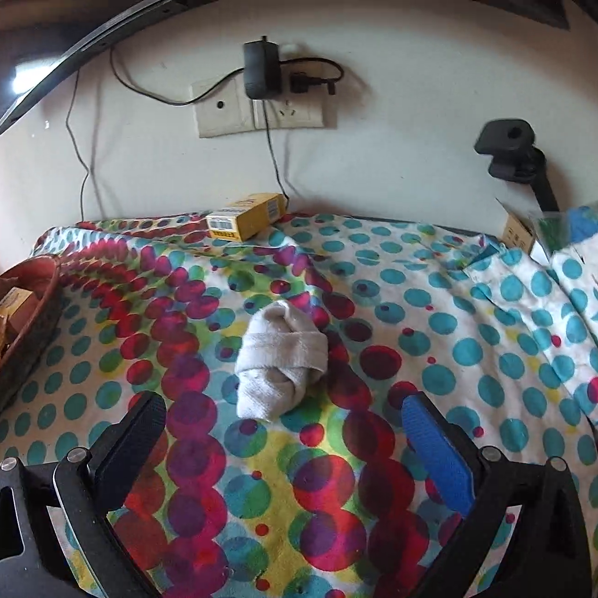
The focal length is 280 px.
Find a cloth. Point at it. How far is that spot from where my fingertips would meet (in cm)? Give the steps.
Where the fingertips would meet: at (286, 390), depth ≈ 12.9 cm
Cloth: at (283, 353), depth ≈ 14.7 cm
Forward = object depth - fingertip depth = 14.7 - 12.9 = 1.8 cm
Right of the fingertips ≈ -0.1 cm
Down from the fingertips ≈ -1.5 cm
Total distance = √(forward² + right² + down²) = √(1.8² + (-0.1)² + (-1.5)²) = 2.3 cm
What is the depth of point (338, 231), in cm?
31.3
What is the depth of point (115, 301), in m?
0.26
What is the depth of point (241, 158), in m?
0.34
